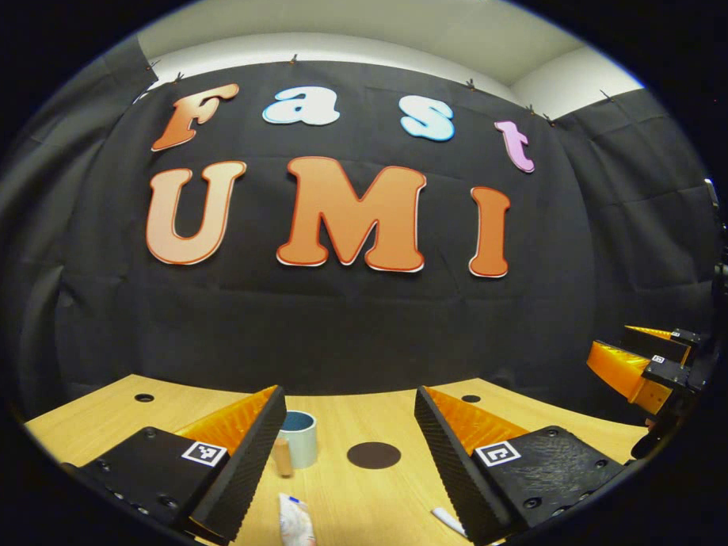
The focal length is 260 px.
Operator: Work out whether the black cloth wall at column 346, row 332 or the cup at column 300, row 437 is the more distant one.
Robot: the black cloth wall
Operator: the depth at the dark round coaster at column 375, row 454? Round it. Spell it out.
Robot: thirty-five centimetres
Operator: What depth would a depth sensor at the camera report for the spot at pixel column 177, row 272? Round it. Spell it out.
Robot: fifty-four centimetres
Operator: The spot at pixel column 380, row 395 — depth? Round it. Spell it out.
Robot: sixty-five centimetres
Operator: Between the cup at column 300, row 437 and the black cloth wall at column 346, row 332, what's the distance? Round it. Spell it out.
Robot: thirty-five centimetres
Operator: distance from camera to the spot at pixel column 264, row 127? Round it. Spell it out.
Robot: fifty-eight centimetres
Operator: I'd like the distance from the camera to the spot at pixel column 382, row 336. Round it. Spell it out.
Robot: sixty-five centimetres
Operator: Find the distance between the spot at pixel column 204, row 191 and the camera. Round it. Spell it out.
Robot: fifty-five centimetres
